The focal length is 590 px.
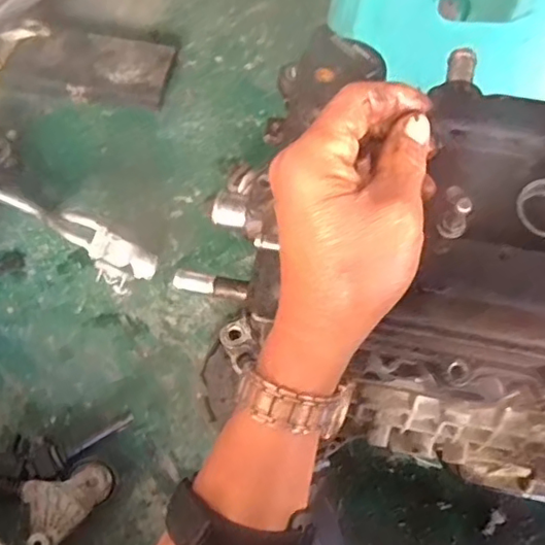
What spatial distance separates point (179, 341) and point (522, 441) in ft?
1.67

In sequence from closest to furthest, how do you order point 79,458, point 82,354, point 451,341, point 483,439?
point 451,341 → point 483,439 → point 79,458 → point 82,354

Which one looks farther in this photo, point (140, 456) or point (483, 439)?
point (140, 456)

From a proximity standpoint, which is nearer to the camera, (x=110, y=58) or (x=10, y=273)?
(x=10, y=273)

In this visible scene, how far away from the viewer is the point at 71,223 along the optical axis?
931mm

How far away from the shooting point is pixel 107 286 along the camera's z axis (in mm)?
959

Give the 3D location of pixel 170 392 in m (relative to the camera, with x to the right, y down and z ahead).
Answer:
(-0.156, 0.184, 0.883)

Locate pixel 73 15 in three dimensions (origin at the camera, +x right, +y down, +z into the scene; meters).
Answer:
(-0.410, -0.518, 1.260)

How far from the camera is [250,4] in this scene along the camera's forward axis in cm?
134.3

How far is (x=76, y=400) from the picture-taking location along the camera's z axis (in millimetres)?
866

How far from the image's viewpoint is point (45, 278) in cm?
97.8

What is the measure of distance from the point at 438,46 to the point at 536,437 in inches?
20.90

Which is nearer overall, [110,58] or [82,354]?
[82,354]

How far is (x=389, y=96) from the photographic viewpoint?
0.28 m

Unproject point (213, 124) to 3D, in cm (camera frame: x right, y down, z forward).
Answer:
(-11.1, -27.0, 113.2)

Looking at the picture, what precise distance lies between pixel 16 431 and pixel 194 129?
617 mm

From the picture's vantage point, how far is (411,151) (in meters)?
0.28

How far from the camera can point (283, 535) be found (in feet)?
0.90

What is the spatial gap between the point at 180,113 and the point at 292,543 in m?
0.99

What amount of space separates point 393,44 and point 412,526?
2.208 ft

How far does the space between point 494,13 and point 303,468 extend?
724 millimetres

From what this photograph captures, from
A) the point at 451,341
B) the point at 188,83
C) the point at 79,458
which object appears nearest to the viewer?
the point at 451,341

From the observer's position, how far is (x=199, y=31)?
1304 mm
